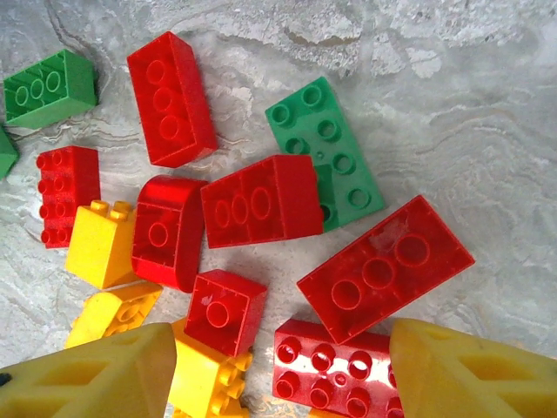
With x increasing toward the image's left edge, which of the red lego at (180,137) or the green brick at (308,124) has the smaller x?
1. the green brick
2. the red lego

1. the green brick

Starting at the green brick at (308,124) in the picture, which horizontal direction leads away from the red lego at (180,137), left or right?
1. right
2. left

1. right

